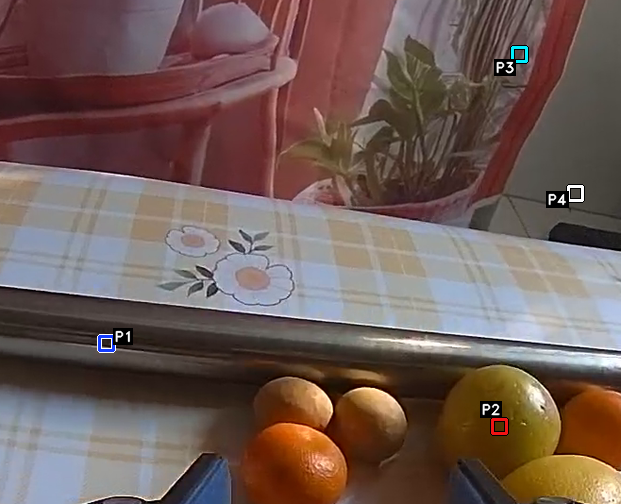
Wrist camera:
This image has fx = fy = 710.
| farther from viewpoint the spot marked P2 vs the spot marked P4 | the spot marked P4 |
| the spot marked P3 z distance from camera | 34.9 inches |
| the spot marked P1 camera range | 10.0 inches |
